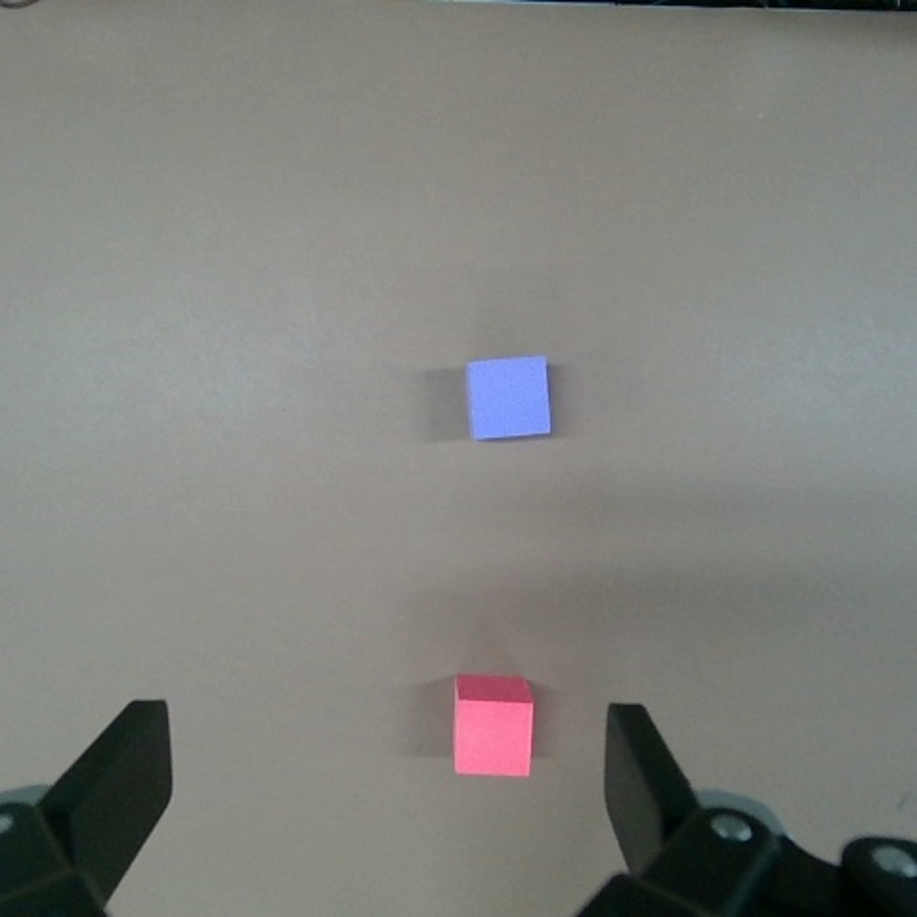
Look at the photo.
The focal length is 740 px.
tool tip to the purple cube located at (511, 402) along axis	0.42 m
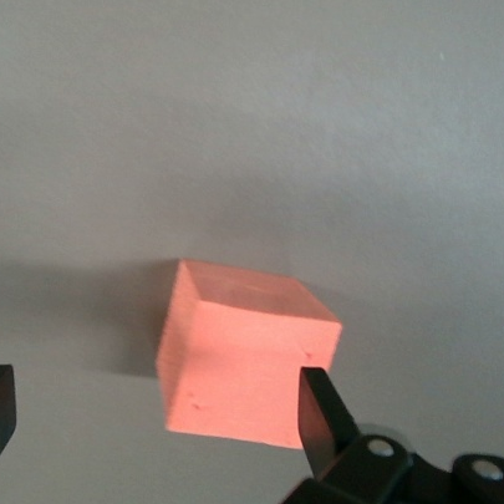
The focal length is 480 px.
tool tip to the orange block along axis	0.03 m
